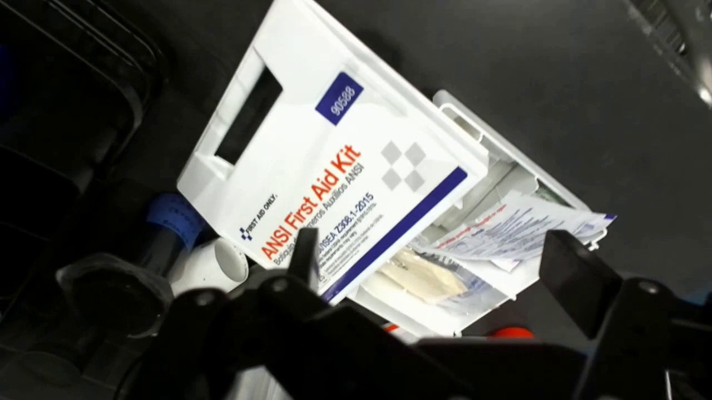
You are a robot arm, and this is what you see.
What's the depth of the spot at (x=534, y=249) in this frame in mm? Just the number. 342
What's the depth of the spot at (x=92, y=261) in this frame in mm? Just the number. 358
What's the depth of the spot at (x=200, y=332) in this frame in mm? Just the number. 93
